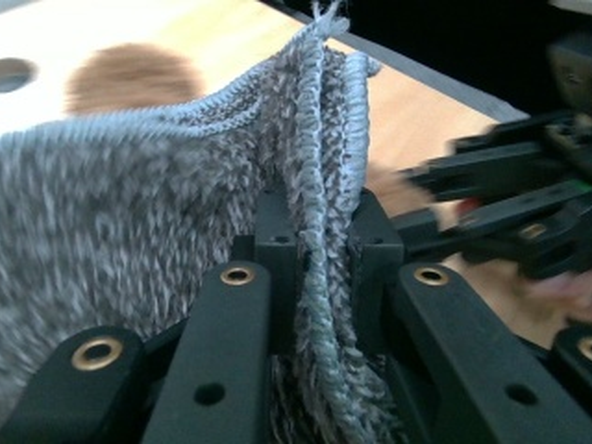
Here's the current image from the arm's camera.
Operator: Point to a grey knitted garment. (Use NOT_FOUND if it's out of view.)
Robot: (x=78, y=241)
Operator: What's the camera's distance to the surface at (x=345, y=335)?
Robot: 3.4 inches, roughly.
